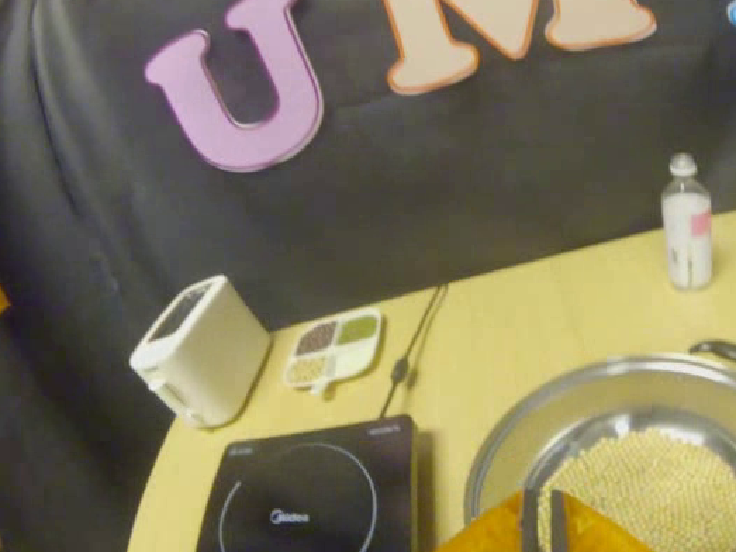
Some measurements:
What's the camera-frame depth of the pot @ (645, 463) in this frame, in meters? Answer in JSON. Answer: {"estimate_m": 0.311}
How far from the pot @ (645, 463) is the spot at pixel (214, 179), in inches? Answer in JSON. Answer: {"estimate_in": 27.9}
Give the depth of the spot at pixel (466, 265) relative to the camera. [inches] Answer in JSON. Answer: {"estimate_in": 28.1}
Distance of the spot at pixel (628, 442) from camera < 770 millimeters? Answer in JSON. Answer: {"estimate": true}
